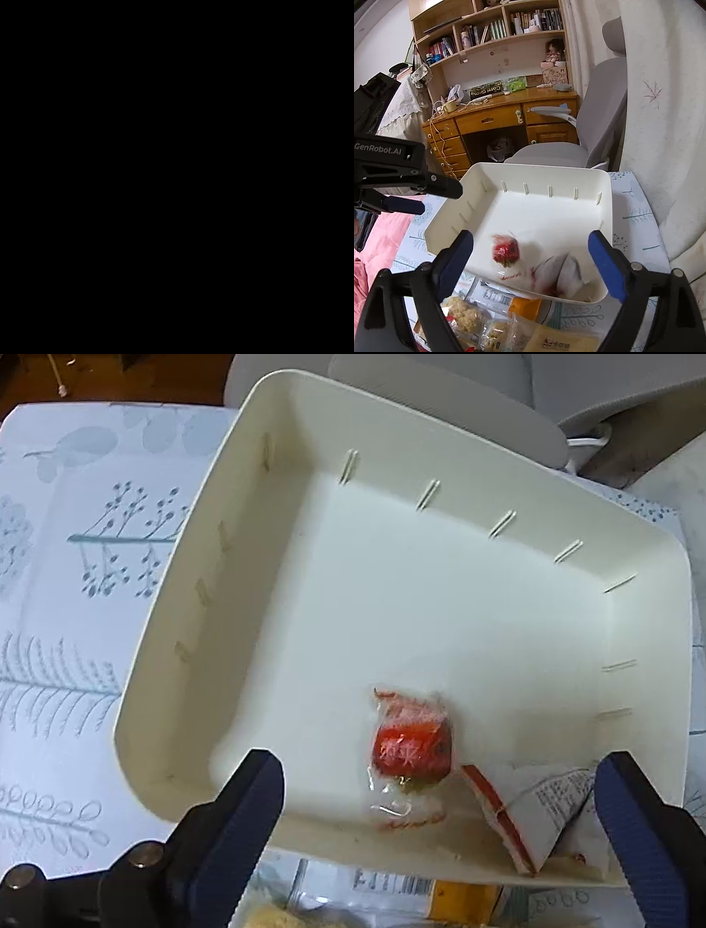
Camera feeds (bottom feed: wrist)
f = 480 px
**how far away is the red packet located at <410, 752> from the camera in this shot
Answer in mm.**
The red packet located at <410, 752> sits about 259 millimeters away.

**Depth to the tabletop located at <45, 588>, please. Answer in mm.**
Its depth is about 276 millimeters.

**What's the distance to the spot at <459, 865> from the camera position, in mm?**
It's roughly 224 millimeters from the lens.

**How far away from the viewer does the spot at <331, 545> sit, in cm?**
32.2 centimeters.

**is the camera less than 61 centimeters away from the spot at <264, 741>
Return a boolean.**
True

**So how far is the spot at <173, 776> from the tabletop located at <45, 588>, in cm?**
Approximately 15.2 centimeters.

